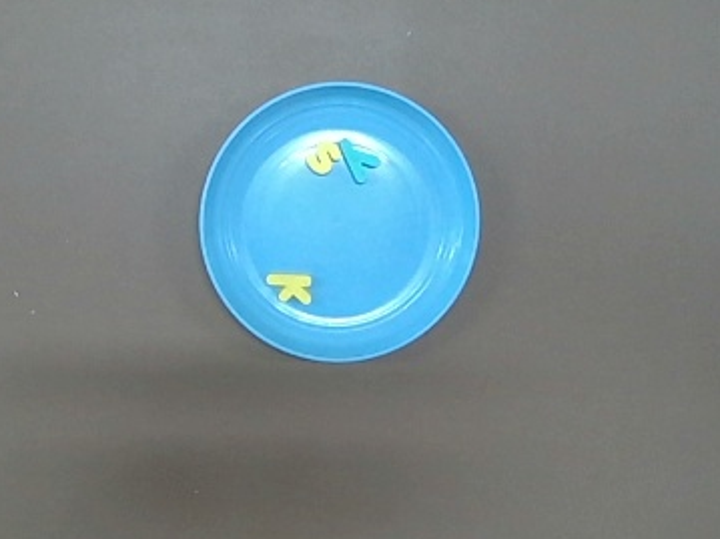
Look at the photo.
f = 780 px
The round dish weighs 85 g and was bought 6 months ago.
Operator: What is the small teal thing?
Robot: A toy letter
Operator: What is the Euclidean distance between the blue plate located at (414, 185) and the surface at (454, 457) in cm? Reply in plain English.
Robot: Straight-line distance, the blue plate located at (414, 185) to the surface at (454, 457): 21.1 cm.
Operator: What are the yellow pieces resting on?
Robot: Plate
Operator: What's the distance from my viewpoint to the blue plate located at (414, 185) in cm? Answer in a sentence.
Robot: Relative to the camera, the blue plate located at (414, 185) sits at a depth of 57.2 cm.
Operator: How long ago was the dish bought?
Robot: The dish was bought 6 months ago.
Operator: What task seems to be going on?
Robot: Sorting or placing small letters
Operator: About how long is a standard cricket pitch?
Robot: A cricket pitch is about 20 metres long.
